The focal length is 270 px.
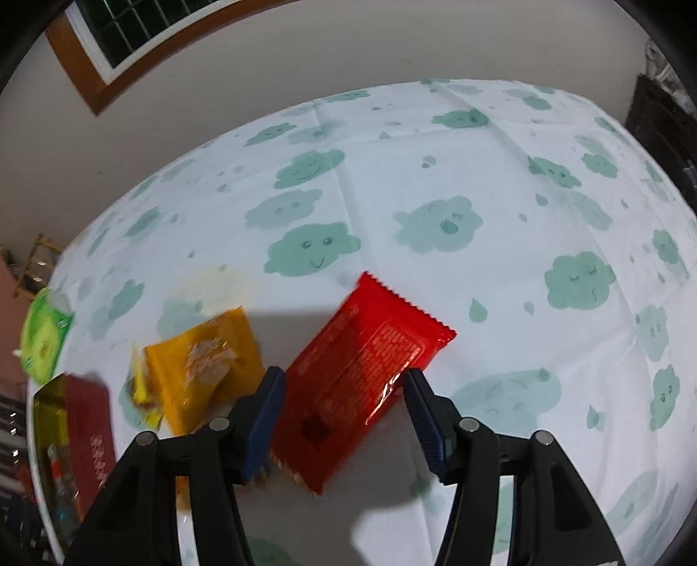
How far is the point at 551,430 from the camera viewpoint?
100 mm

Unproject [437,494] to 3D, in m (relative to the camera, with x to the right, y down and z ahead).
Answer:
(0.047, 0.097, 0.103)

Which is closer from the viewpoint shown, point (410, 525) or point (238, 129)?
point (410, 525)

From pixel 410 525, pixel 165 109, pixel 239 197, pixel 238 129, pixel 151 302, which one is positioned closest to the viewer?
pixel 410 525

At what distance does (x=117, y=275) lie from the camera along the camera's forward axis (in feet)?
0.778

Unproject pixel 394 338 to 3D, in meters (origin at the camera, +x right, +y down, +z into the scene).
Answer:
(0.026, 0.019, 0.131)

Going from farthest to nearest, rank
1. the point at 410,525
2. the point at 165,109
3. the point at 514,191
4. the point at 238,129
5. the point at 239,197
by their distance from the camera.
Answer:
the point at 165,109 > the point at 238,129 > the point at 239,197 > the point at 514,191 > the point at 410,525

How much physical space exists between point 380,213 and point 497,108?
252mm

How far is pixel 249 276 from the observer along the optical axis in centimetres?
18.4

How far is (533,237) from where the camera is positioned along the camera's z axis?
0.150 meters

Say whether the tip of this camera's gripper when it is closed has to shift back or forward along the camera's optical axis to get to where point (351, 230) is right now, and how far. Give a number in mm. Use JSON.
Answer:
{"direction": "forward", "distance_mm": 52}

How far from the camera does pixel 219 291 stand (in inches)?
7.26

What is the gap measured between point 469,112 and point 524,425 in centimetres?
31.2

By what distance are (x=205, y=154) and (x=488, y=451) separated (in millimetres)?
424

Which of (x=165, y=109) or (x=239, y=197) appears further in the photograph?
(x=165, y=109)

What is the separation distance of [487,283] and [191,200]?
29.9 centimetres

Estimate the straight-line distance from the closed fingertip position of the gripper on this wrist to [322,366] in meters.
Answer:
0.012

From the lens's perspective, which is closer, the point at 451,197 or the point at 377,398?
the point at 377,398

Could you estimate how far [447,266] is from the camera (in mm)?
155

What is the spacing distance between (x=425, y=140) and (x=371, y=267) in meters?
0.154

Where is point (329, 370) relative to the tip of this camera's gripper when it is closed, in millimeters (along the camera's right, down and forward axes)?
(-8, -2, 2)

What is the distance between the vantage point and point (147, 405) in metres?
0.134

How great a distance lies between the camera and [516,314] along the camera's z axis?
133 mm

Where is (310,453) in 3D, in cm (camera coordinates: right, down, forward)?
(-1.6, 7.5, 11.6)

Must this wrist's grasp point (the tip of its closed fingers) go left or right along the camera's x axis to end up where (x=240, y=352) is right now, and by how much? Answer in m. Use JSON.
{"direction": "left", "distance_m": 0.061}

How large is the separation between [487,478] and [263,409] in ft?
0.237

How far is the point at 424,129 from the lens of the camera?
22.4 centimetres
